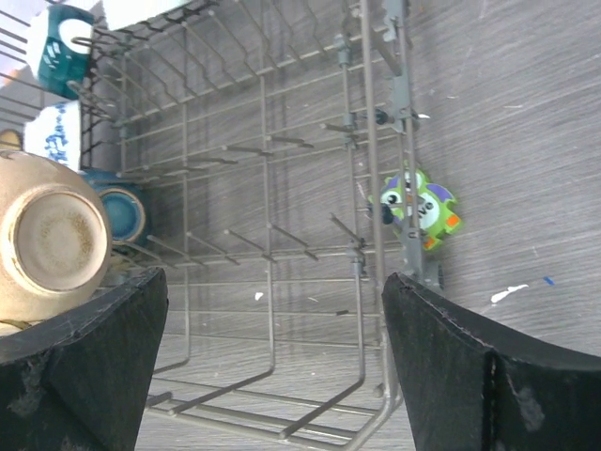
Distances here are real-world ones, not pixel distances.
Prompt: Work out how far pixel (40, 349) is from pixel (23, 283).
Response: 159 mm.

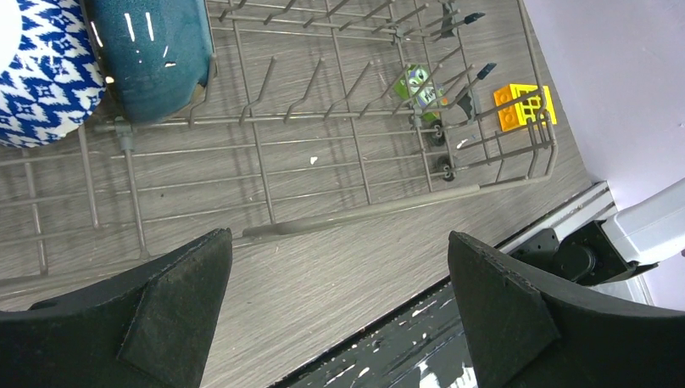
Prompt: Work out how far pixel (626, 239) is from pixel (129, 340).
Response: 463 mm.

